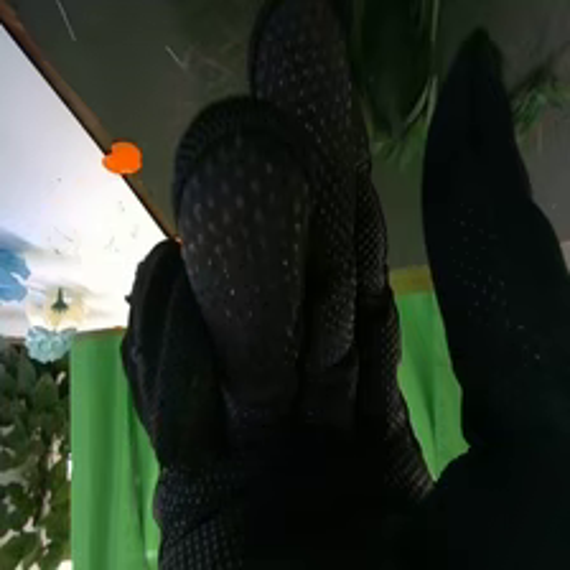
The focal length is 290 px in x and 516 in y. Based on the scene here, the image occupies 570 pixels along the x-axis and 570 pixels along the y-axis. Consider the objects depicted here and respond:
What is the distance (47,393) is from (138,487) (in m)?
1.84

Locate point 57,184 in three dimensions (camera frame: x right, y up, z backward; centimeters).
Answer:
(-12.3, 3.0, -15.2)

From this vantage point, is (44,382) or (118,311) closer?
(118,311)

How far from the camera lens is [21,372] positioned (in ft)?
7.77

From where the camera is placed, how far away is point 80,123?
0.12 meters

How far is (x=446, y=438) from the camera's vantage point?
123.7cm

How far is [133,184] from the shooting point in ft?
0.53

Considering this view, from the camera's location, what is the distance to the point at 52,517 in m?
2.50

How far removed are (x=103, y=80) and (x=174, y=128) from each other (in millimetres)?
29

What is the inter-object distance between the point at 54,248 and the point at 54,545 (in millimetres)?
3235

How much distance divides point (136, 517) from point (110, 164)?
1.35 meters

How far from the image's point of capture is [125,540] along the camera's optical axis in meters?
1.21

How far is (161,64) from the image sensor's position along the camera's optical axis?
0.11 m

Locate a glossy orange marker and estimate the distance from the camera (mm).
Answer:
(123, 159), 144 mm

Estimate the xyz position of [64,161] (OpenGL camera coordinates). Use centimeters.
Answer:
(-10.9, 3.4, -14.0)

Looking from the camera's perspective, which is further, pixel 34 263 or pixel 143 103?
pixel 34 263

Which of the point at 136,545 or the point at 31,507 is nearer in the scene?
the point at 136,545

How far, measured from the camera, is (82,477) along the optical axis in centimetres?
123.6
